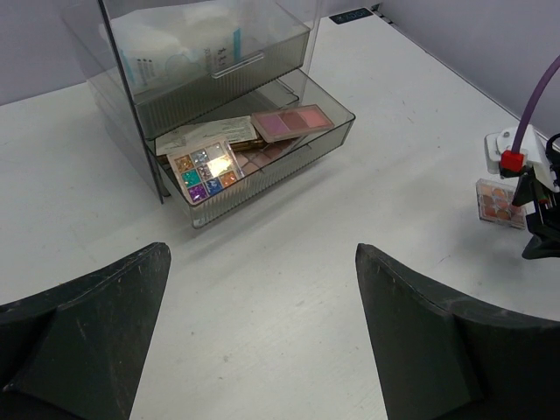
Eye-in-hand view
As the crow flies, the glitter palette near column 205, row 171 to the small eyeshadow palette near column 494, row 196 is 16.9 in.
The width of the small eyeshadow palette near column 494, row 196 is 2.7 in.
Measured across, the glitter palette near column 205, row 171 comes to 2.8 in.
